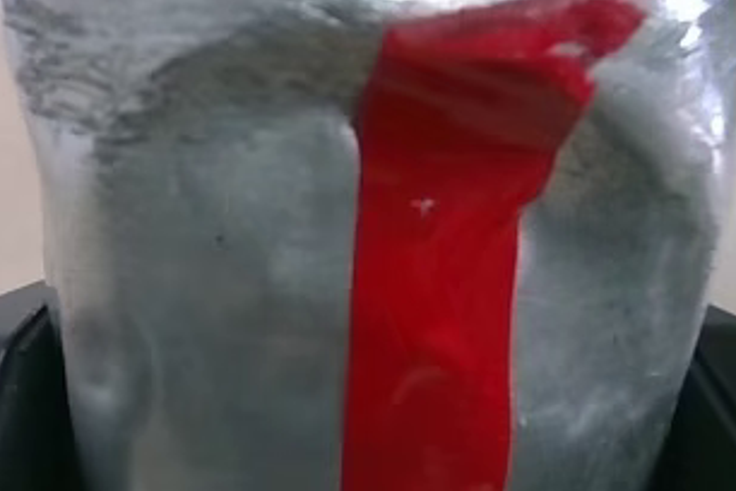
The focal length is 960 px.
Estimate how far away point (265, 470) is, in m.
0.066
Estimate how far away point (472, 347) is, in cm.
6.0
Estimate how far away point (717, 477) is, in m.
0.068
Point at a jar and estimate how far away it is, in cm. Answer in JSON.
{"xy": [256, 395], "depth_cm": 6.4}
